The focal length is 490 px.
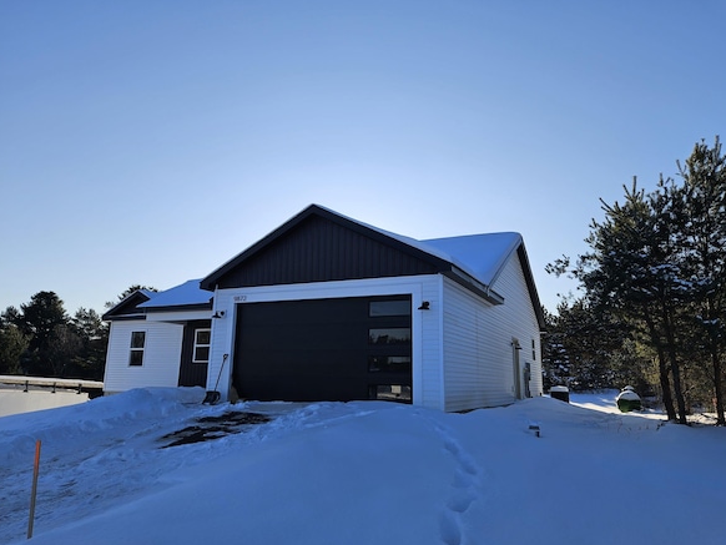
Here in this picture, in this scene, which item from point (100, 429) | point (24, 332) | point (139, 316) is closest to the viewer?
point (100, 429)

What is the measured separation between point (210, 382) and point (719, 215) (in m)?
12.4

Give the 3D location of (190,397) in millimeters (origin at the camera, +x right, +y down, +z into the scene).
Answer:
(-4632, 3344, 13123)

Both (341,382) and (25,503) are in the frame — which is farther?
(341,382)

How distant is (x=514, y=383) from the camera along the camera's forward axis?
17400 mm

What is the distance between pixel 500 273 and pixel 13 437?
12150mm

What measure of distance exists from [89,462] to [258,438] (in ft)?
7.29

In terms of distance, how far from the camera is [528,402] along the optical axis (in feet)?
52.5

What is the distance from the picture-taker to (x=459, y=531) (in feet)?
12.1

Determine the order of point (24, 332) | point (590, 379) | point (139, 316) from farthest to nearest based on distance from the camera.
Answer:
point (24, 332), point (590, 379), point (139, 316)

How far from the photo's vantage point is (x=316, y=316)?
1180cm

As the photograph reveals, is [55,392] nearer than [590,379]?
Yes

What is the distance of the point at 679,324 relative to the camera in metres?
10.7

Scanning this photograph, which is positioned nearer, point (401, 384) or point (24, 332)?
point (401, 384)

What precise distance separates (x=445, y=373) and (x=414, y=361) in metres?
0.70

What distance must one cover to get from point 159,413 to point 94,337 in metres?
40.9

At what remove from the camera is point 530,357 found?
21.0 metres

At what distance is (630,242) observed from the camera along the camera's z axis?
10.6m

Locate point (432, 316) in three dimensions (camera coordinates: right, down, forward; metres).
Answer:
(1.48, 0.93, 10.42)

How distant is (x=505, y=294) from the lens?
1621 cm

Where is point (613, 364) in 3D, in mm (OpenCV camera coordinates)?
(10148, 3746, 19852)

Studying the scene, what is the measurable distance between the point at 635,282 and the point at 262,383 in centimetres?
882

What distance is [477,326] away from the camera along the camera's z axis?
42.9ft
